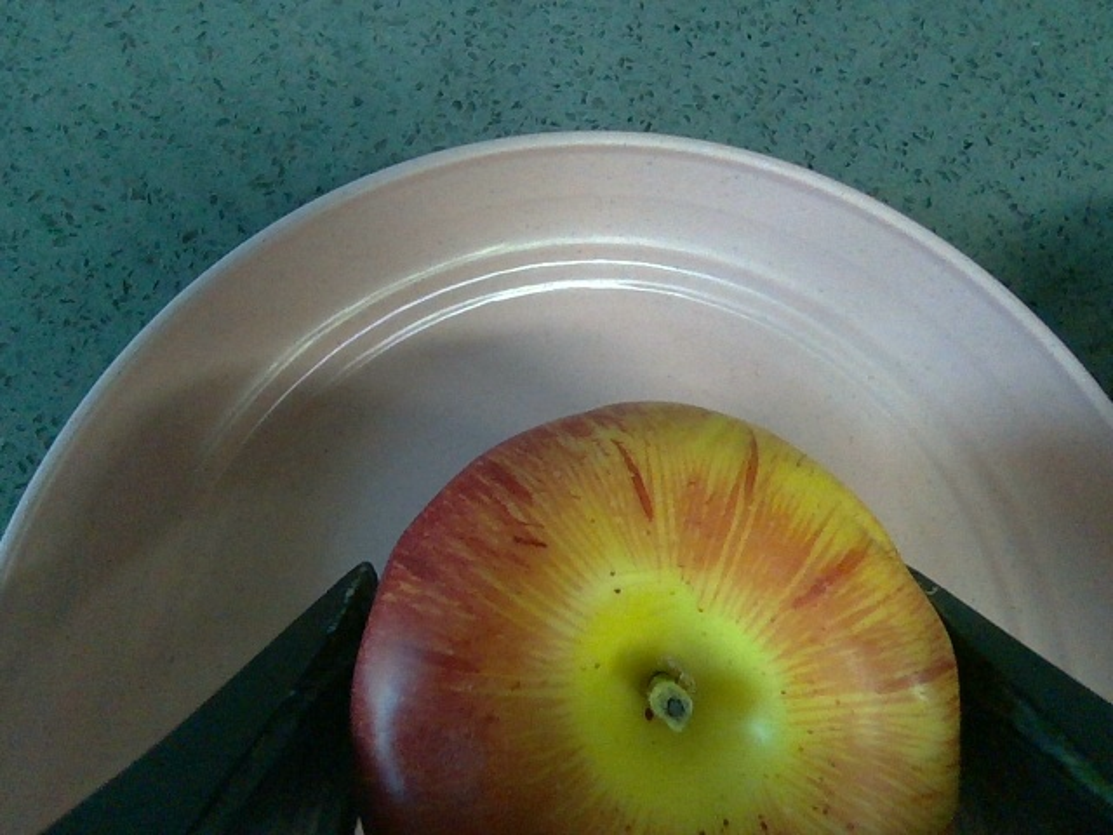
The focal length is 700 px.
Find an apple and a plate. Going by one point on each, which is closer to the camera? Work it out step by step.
Apple: pixel (644, 625), depth ≈ 7.1 cm
Plate: pixel (473, 294), depth ≈ 13.9 cm
Compare the depths: 7.1 < 13.9
Closer: apple
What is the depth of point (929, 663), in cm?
7.1
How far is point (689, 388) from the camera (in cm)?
14.4
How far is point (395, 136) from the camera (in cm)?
16.3
